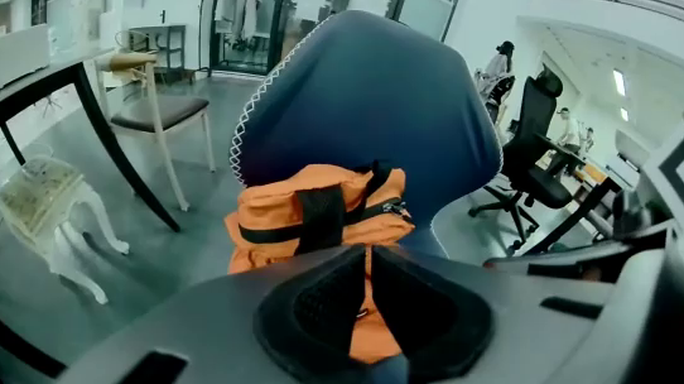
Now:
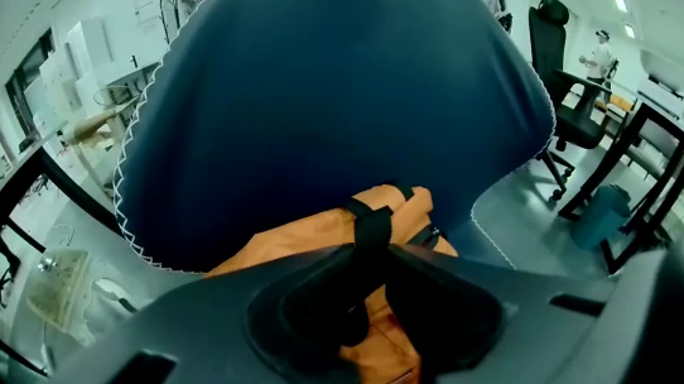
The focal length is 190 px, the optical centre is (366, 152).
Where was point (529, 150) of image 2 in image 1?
[479, 181]
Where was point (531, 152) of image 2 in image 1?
[481, 183]
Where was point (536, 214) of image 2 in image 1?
[495, 256]
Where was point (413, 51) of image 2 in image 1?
[415, 100]
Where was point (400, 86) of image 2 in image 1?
[402, 118]
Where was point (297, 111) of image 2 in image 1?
[347, 116]
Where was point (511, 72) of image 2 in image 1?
[476, 126]
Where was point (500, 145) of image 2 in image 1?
[459, 173]
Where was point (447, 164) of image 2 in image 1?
[419, 174]
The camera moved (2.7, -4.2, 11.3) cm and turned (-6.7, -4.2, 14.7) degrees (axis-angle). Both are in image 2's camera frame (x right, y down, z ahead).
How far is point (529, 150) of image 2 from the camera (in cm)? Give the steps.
Same point in image 1: (479, 181)
Lens distortion: too large to triangulate
Depth ≈ 23.5 cm
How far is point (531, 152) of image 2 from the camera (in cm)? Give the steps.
Same point in image 1: (481, 183)
Lens distortion: too large to triangulate
Depth ≈ 23.5 cm
